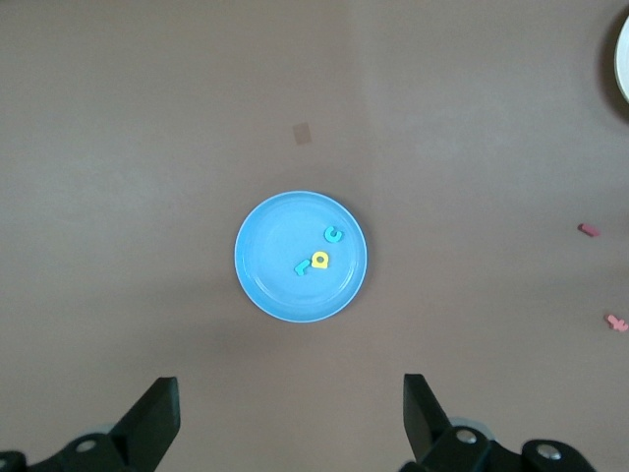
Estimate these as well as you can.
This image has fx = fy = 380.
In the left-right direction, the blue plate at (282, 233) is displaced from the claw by 4 centimetres left.
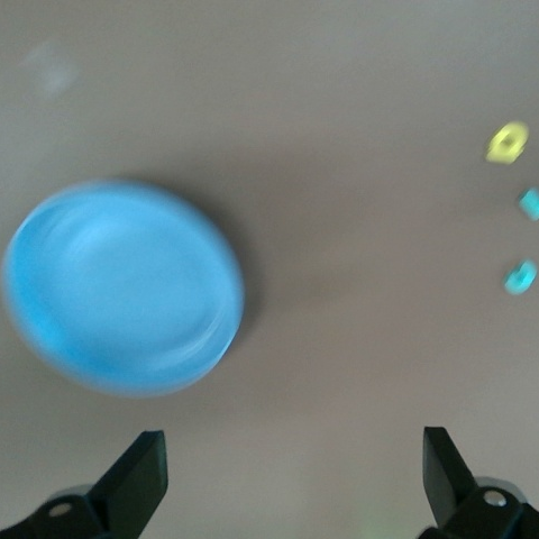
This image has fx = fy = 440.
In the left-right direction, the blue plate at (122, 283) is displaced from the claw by 17 centimetres left.
